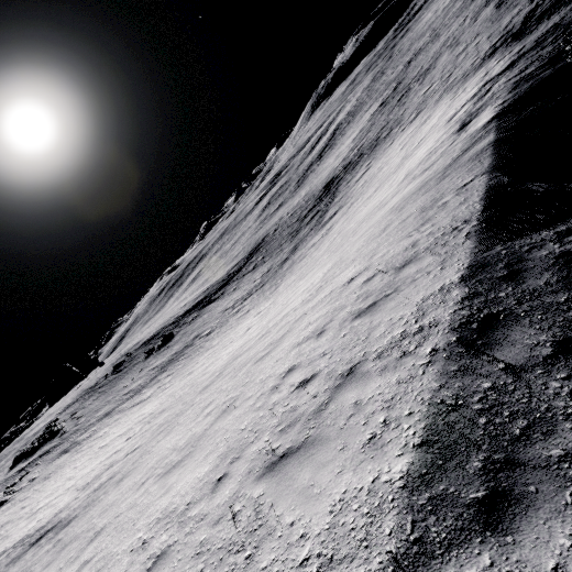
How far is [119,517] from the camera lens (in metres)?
7.52

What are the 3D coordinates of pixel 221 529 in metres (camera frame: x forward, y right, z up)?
(4.56, -0.88, -3.33)

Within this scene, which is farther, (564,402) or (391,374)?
(391,374)

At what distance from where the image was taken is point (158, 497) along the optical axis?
22.5 feet

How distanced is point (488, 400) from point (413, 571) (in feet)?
6.66

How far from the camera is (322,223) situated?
35092 millimetres

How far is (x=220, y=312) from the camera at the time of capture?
3732 centimetres

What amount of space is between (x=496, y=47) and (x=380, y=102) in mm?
29091

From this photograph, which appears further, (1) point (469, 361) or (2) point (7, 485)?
(2) point (7, 485)

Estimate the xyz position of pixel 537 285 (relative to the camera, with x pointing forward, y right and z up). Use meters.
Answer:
(5.65, 3.80, -0.01)

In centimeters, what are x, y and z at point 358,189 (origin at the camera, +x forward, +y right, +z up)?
(3340, 648, 871)

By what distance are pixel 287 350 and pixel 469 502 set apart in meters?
6.48

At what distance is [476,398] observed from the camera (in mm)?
4135

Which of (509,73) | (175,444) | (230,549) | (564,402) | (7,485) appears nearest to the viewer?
(564,402)

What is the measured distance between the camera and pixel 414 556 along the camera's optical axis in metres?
2.90

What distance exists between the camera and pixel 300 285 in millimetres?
19543

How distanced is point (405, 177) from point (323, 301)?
13.1 meters

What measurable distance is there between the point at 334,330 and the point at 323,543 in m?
5.20

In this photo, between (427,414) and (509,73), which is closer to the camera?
(427,414)

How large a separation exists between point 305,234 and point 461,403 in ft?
114

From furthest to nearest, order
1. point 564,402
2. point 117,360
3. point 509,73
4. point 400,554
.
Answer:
point 117,360
point 509,73
point 564,402
point 400,554

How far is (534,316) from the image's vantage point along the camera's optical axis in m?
5.06

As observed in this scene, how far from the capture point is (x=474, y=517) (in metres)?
3.03
